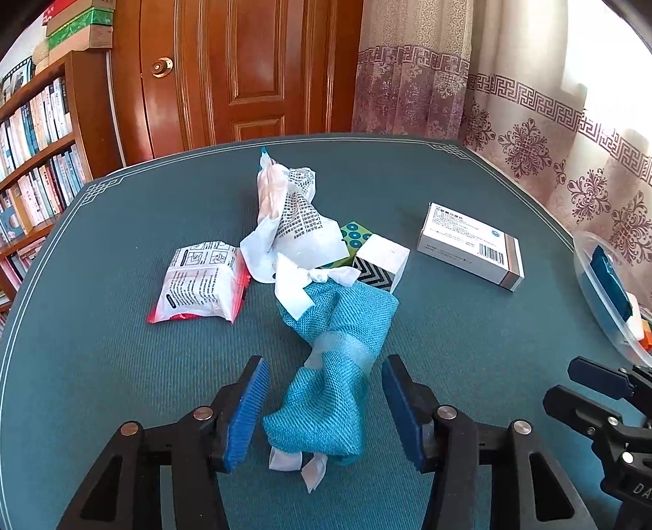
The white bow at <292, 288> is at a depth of 13.4 cm.
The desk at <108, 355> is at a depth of 13.3 cm.
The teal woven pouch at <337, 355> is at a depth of 10.9 cm.
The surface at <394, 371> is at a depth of 9.8 cm.
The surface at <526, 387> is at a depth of 13.4 cm.
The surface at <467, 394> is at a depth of 13.4 cm.
